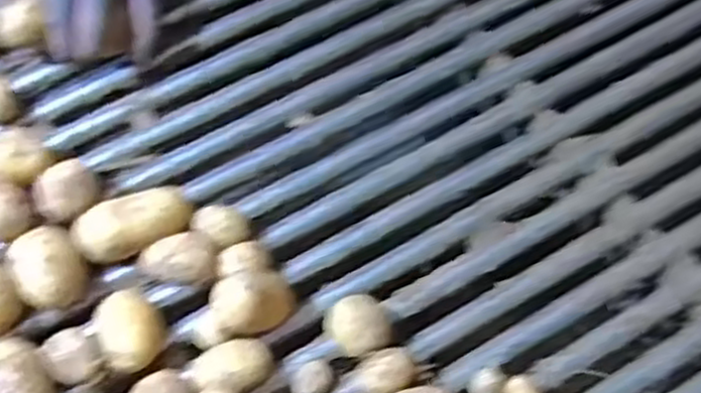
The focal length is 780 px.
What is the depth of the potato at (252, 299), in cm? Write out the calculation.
Edges: (208, 303), (295, 303)
Physical size ≈ 5.7 cm
Size in the image = 295 − 208 = 87 px
Depth = focal length × physical size / size in the image = 780 × 5.7 / 87 = 51.1 cm
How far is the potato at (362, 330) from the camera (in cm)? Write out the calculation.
Edges: (323, 326), (393, 326)
Physical size ≈ 4.6 cm
Size in the image = 393 − 323 = 70 px
Depth = focal length × physical size / size in the image = 780 × 4.6 / 70 = 51.3 cm
